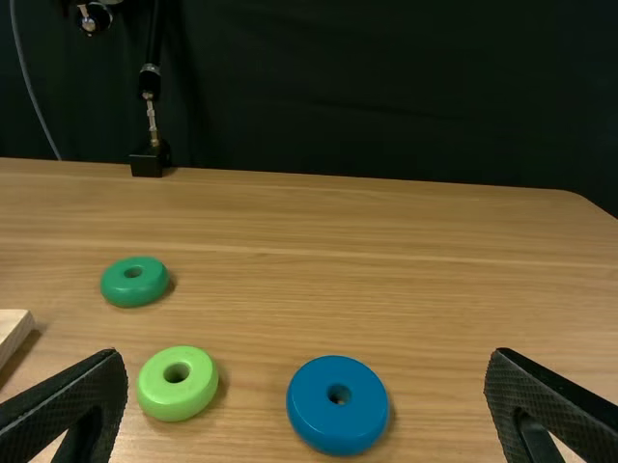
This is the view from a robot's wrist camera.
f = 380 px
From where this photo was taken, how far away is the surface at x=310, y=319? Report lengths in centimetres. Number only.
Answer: 33.1
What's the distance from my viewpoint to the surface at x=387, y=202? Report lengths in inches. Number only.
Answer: 21.6
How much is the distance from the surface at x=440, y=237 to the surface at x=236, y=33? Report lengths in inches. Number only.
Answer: 18.2
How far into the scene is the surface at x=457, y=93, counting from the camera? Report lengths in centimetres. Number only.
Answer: 63.2
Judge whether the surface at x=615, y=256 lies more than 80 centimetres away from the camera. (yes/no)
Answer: No.
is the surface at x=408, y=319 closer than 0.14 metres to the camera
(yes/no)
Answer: No.
